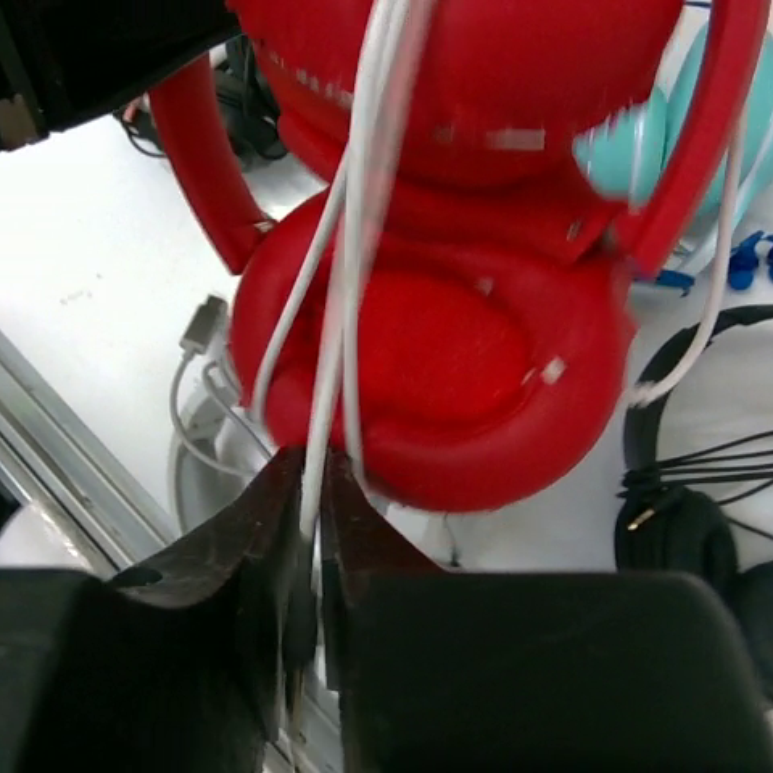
Prompt: Starting at the red headphones seen at [496, 334] and applying the offset to the small black on-ear headphones seen at [670, 527] twice, on which side of the small black on-ear headphones seen at [670, 527] do you land, right or left?
A. left
B. right
Response: B. right

Prompt: Cutting the print down the middle and keeping only the left piece, would you still have most of the small black on-ear headphones seen at [670, 527]?
A. yes
B. no
Response: B. no

